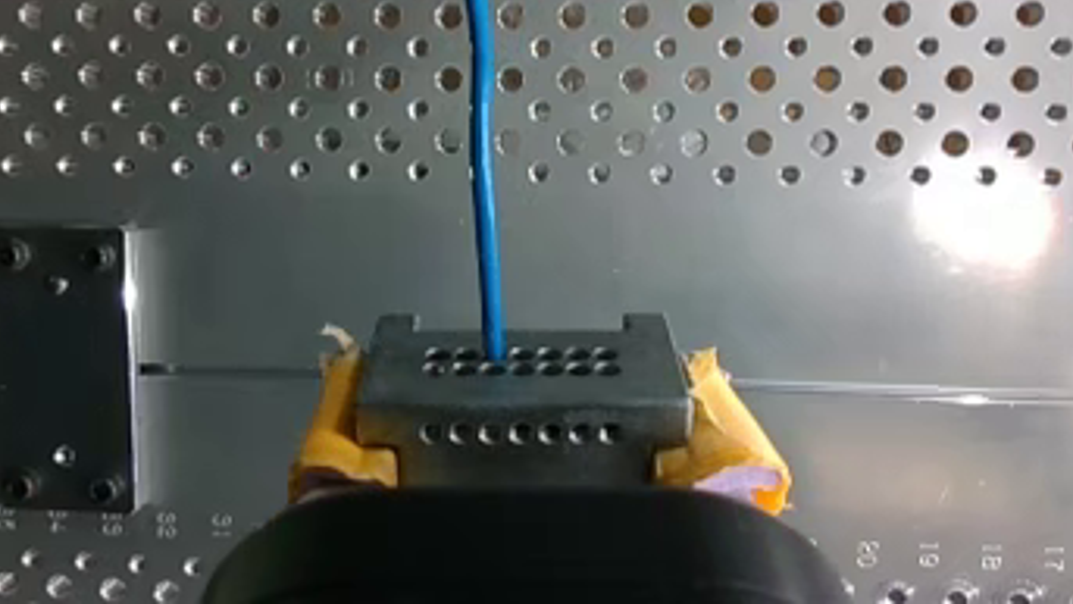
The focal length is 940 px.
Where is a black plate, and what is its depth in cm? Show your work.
Pixel: (57, 370)
Edge pixels: (54, 226), (54, 508)
Size in the image = 508 - 226 = 282 px
Real size ~ 9.8 cm
Depth = focal length * real size / size in the image = 940 * 9.8 / 282 = 32.7 cm
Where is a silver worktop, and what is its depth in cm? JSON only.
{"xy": [855, 42], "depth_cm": 29.7}
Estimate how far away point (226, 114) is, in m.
0.31
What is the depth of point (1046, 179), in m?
0.30
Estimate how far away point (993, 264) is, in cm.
30.0
